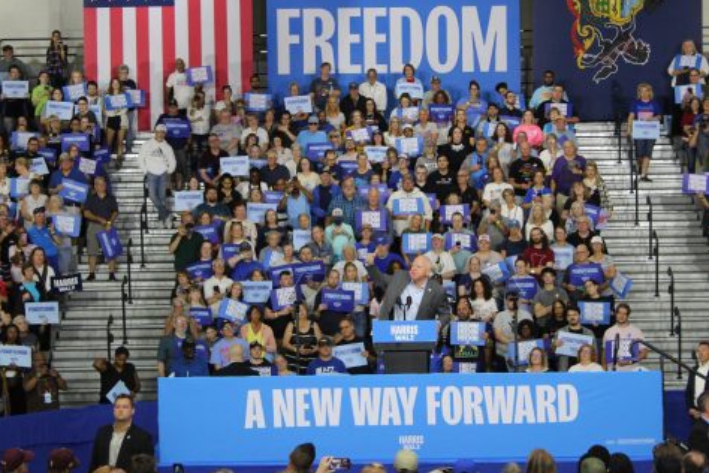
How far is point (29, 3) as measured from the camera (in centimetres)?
3417

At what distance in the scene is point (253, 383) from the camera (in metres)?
19.8

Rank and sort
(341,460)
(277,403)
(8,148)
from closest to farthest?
1. (341,460)
2. (277,403)
3. (8,148)

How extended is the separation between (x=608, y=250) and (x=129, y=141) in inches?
332

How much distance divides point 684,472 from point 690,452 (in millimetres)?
178

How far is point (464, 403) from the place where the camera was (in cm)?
1987

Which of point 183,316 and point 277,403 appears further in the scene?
point 183,316

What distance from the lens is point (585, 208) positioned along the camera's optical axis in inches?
1058

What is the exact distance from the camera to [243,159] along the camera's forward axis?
28056 millimetres

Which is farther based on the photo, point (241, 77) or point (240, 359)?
point (241, 77)

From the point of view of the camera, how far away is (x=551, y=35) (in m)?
32.8

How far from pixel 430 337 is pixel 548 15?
13.8 metres

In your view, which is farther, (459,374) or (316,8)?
(316,8)

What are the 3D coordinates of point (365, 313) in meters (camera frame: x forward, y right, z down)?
(24.86, 0.15, 1.04)

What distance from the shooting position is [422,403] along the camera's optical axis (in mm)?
19819

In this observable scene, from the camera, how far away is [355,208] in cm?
2712

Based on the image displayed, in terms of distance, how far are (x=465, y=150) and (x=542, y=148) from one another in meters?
1.31

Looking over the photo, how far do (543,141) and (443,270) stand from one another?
190 inches

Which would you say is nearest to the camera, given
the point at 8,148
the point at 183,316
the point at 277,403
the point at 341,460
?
the point at 341,460

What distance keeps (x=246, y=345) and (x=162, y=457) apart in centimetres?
402

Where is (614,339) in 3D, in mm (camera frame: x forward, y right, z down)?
(23633, 3337, 1317)

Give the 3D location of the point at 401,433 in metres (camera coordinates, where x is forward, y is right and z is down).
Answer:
(19.79, 0.51, 2.12)

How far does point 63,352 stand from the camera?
87.3 feet
